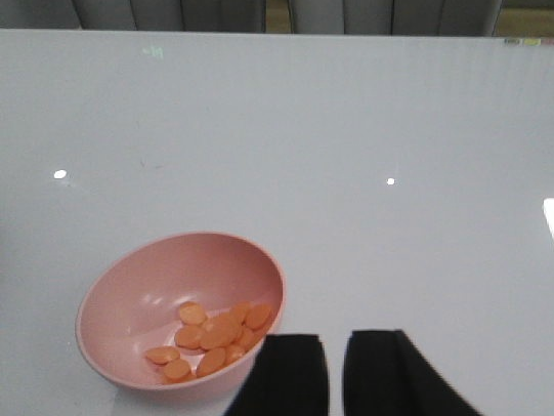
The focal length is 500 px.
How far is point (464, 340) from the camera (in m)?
0.378
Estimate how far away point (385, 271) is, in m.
0.433
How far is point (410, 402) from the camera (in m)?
0.086
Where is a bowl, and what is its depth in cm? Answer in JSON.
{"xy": [215, 269], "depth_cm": 40.0}
